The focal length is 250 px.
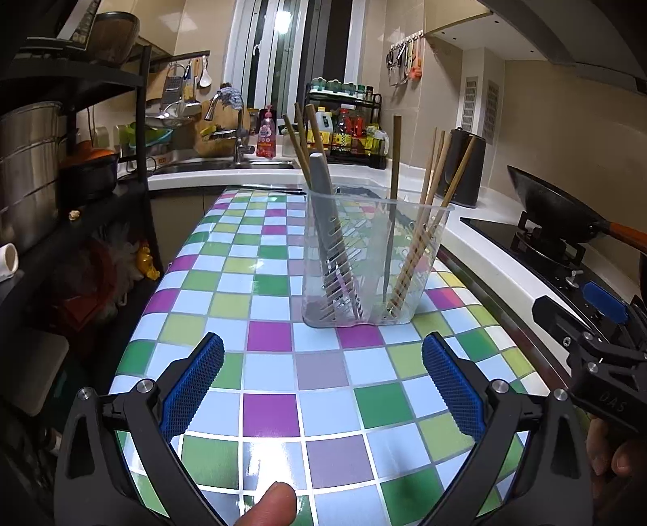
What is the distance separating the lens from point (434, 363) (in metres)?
0.10

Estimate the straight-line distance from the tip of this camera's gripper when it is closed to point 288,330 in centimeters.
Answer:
15.2

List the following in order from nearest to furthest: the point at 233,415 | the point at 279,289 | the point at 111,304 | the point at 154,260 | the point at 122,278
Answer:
the point at 233,415, the point at 279,289, the point at 111,304, the point at 122,278, the point at 154,260

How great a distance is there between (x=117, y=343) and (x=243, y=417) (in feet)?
2.08

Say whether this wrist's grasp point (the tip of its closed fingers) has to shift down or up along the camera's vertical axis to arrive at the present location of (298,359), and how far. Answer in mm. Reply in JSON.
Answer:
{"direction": "down", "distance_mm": 62}

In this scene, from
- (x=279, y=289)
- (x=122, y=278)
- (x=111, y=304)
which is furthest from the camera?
(x=122, y=278)

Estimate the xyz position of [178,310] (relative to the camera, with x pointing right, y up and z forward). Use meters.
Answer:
(-0.177, -0.058, 0.262)

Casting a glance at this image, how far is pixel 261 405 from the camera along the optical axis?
0.18 metres

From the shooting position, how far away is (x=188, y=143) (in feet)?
3.55

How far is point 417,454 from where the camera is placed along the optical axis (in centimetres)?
14.9

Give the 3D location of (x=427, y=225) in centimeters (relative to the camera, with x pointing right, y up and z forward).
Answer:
(10.5, 3.8, 23.5)

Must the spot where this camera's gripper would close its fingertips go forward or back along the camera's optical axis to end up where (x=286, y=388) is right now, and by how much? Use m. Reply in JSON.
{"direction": "forward", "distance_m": 0.074}

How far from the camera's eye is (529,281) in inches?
12.29

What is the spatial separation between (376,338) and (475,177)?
0.68 m

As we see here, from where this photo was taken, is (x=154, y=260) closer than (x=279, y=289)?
No

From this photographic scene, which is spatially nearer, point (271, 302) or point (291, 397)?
point (291, 397)

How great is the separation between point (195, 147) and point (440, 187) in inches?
46.60

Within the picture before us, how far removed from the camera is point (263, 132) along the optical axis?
3.674ft

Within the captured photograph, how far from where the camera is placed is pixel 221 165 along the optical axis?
1057 mm

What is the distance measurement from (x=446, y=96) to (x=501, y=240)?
78.5 centimetres

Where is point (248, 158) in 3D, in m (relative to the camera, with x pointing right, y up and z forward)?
(-0.385, 0.531, 1.147)

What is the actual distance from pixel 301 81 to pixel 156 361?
1.49m

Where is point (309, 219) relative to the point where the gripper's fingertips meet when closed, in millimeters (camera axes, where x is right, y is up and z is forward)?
(-12, 74, 90)

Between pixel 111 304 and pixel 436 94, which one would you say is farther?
pixel 436 94

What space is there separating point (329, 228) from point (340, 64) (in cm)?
145.4

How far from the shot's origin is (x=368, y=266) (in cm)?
25.2

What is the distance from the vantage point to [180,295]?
0.938ft
